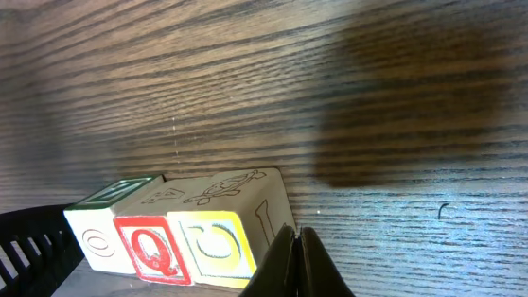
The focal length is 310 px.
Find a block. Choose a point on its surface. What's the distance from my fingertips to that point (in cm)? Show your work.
Where the fingertips would meet: pixel (295, 243), depth ≈ 9.5 cm
Block: pixel (226, 209), depth ≈ 9.4 cm
Ahead = object depth - fingertip depth = 9.4 - 9.5 = -0.1 cm
Right of the fingertips ≈ -2.1 cm
Down from the fingertips ≈ -1.1 cm
Total distance = √(ahead² + right² + down²) = √((-0.1)² + (-2.1)² + (-1.1)²) = 2.4 cm
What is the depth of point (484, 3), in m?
0.077
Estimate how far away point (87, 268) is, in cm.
20.0
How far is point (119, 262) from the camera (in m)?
0.124
